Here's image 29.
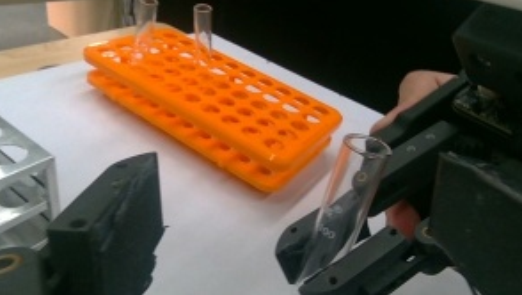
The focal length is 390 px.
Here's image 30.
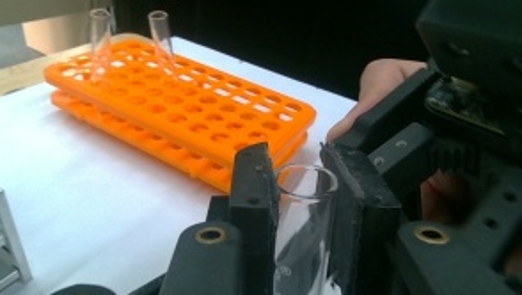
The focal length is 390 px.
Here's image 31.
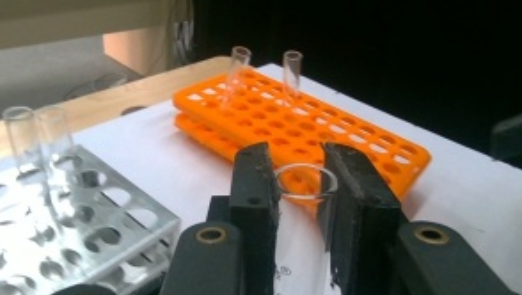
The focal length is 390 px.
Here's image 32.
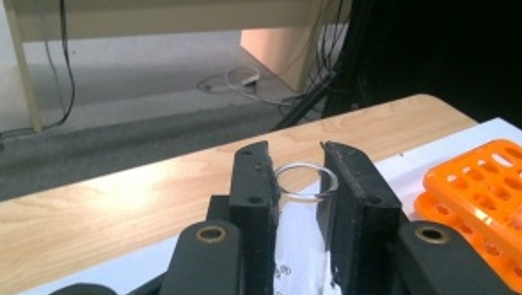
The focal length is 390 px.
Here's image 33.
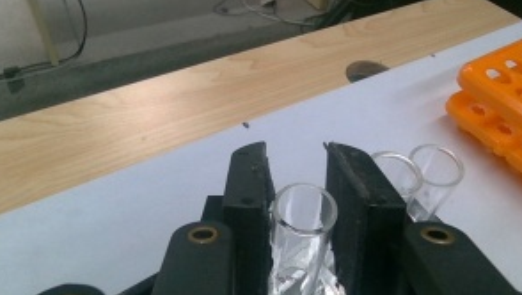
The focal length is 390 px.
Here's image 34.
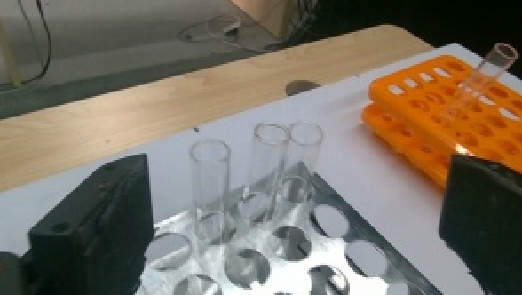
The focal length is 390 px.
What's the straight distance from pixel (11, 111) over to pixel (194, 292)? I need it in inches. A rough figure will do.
57
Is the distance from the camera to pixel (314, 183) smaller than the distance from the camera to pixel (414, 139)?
Yes
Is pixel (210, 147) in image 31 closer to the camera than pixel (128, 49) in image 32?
Yes
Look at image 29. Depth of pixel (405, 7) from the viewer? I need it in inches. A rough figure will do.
40
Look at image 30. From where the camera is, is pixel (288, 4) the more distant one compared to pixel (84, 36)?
No
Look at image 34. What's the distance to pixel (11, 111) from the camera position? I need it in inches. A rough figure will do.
51
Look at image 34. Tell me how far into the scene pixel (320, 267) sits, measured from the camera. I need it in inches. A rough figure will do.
6
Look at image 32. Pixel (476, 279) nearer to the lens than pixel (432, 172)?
Yes
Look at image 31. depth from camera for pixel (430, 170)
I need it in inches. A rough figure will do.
17
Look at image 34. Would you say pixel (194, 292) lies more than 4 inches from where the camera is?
Yes
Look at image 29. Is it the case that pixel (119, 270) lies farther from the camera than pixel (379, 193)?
No
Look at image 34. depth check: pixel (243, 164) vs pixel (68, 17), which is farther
pixel (68, 17)
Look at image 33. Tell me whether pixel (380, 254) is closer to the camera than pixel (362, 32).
Yes
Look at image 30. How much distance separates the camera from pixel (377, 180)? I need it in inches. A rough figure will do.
3
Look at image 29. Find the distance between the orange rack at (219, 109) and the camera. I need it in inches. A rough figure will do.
13
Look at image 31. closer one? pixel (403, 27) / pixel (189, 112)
pixel (189, 112)
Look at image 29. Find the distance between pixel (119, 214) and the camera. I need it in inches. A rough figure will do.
3
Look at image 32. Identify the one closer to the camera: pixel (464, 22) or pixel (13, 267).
pixel (13, 267)
